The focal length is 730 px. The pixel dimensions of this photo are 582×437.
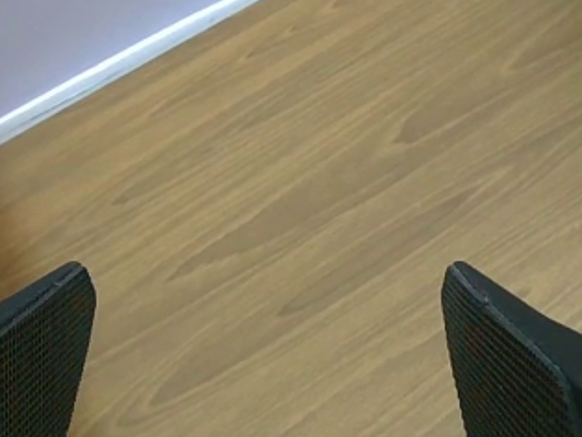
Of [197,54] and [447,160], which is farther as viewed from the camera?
[197,54]

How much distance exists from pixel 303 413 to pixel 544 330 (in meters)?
0.331

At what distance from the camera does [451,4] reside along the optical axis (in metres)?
0.607

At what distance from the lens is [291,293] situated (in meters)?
0.472

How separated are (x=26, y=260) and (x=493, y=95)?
370mm

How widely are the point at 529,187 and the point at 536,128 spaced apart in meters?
0.053

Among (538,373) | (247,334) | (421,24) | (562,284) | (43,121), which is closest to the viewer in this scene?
(538,373)

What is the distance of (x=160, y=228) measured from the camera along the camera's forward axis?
1.747 ft

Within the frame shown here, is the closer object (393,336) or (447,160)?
(393,336)

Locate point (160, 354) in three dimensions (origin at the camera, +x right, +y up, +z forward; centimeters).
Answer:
(-8.3, -8.7, 46.7)

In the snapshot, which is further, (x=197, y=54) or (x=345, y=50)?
(x=197, y=54)

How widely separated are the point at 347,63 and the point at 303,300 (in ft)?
0.732

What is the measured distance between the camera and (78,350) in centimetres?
14.2

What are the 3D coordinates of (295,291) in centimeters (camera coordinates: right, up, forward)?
(0.3, -4.7, 47.2)

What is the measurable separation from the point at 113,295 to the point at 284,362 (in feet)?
0.453

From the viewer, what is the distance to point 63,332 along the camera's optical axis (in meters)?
0.133

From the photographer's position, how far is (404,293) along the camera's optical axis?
0.452 m

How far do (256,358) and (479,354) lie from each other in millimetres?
336

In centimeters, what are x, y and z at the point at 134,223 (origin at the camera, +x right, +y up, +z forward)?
(-11.6, -0.3, 54.1)

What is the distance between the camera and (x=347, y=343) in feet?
1.447

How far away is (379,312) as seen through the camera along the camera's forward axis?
44.8cm

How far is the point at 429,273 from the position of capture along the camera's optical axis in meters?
0.456

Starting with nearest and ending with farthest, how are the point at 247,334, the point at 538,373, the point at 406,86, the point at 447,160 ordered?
the point at 538,373, the point at 247,334, the point at 447,160, the point at 406,86
